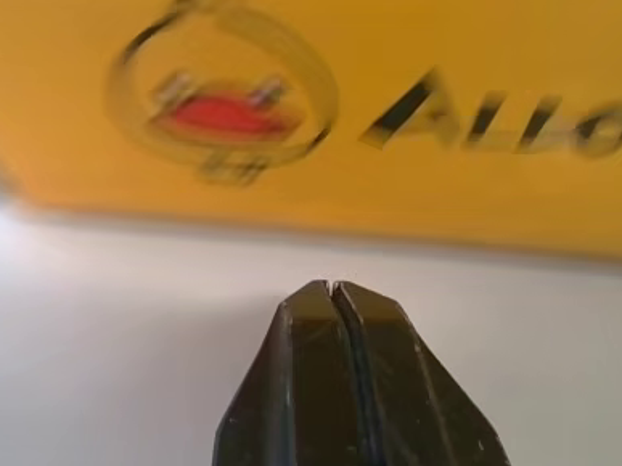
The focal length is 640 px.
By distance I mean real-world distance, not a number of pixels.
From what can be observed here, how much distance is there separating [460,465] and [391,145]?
0.05 m

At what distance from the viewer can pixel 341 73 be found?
0.08 metres

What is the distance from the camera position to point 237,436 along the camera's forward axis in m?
0.07

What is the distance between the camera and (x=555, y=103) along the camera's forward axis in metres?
0.09

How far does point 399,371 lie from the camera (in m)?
0.07

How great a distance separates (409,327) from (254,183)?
0.128 ft

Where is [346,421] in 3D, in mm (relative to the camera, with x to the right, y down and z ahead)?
(4, 19, 63)

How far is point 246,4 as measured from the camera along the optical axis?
7.8 cm

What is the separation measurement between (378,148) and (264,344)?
34 mm

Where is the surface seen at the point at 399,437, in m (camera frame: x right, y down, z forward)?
(0.009, 0.020, 0.062)

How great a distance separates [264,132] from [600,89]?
45mm

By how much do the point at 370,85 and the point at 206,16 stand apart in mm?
23

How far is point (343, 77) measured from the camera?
0.278 feet

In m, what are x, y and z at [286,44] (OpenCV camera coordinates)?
(-0.003, -0.024, 0.081)

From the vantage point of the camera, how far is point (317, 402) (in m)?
0.07

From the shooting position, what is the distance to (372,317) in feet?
0.25

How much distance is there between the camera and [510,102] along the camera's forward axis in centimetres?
8.5
